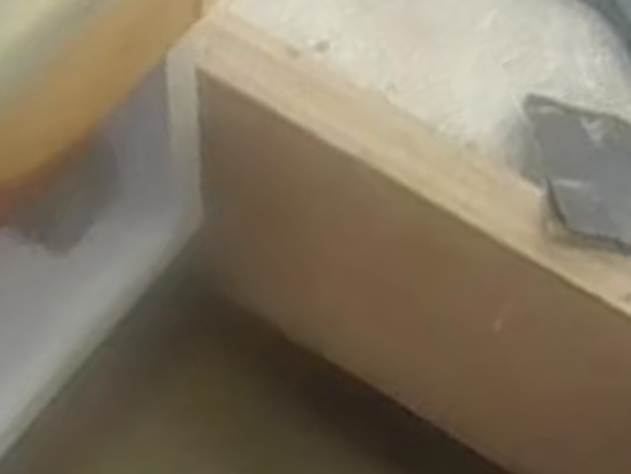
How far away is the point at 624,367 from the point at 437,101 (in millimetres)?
167

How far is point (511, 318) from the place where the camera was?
0.62 m

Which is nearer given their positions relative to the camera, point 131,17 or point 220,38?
point 131,17

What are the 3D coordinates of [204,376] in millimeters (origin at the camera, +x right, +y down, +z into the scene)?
(-78, 99, 943)

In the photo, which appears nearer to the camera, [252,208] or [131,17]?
[131,17]

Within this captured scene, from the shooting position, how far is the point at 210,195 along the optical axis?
673 mm

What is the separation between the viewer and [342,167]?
1.986 ft

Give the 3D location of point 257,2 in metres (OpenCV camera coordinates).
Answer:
(-0.030, -0.121, 0.697)

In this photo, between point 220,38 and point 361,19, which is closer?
point 220,38

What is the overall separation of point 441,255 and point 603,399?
0.354 feet

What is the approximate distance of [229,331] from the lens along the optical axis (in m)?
0.95

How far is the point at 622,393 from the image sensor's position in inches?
24.31

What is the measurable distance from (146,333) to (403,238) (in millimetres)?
354

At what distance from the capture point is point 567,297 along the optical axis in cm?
58.2

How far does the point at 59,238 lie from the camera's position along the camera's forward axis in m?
0.67

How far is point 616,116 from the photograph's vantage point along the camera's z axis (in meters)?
0.68

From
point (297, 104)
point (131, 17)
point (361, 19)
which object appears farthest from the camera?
point (361, 19)

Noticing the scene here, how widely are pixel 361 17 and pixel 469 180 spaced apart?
139mm

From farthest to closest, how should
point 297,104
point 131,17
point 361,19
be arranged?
point 361,19 > point 297,104 > point 131,17

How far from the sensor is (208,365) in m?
0.94

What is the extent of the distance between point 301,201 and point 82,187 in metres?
0.11

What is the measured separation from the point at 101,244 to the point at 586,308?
249 millimetres

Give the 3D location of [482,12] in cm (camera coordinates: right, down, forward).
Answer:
(8.8, -11.8, 70.4)
